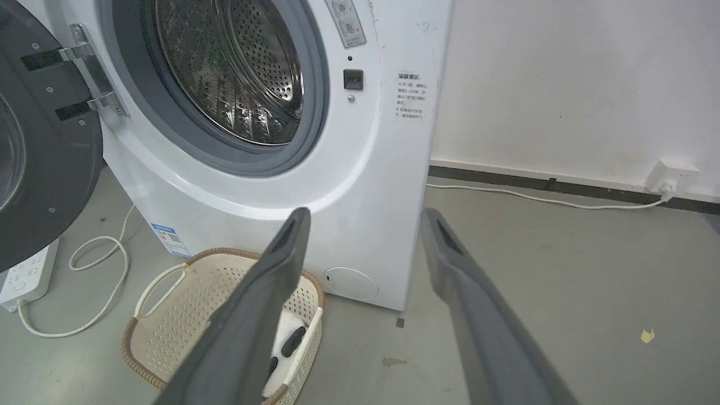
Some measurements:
Can you tell me whether the spot at [487, 374] or the spot at [176, 126] is closer to the camera? Answer: The spot at [487, 374].
I want the depth gap: how far behind the spot at [401, 278] is the spot at [610, 291]? Round it. Answer: 12 centimeters.
Distance from the spot at [610, 291] to the spot at [401, 278]? Round it. Answer: 52 centimeters.
please estimate depth for the spot at [462, 306]
Round it. Answer: 7 centimeters.
The spot at [320, 291] — depth? Round it. Answer: 47 centimeters.
